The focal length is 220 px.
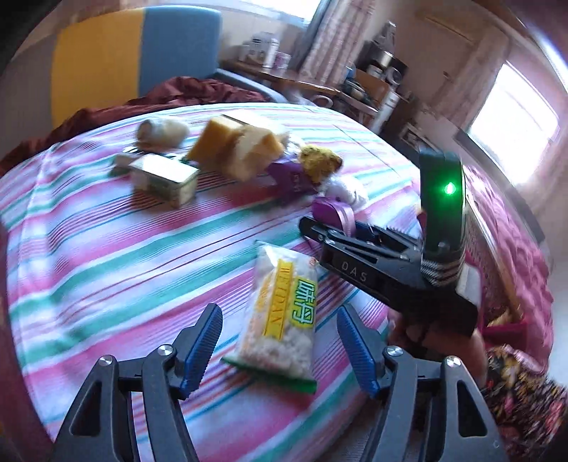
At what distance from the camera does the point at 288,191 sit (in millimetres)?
247

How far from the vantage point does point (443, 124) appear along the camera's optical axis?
5.923ft

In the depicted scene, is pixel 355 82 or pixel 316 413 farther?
pixel 355 82

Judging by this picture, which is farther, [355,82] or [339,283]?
[355,82]

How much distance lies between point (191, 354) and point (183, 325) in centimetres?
7.0

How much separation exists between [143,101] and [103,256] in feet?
1.673

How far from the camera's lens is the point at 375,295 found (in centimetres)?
13.1

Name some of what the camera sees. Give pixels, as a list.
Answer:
- pink bedcover [504, 227]

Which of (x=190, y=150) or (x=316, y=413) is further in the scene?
(x=190, y=150)

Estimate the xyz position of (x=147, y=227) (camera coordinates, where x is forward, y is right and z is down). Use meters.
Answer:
(0.174, -0.120, -0.019)

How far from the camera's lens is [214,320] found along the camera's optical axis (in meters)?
0.103

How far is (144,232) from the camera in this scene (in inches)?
6.66

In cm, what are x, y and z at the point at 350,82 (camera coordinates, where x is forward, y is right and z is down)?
(138.7, 59.8, -140.1)

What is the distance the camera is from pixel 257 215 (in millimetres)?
224

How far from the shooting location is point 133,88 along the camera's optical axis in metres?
0.533

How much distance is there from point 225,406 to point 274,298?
0.264ft

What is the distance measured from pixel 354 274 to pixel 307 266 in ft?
0.137

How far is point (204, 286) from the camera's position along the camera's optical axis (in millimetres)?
159
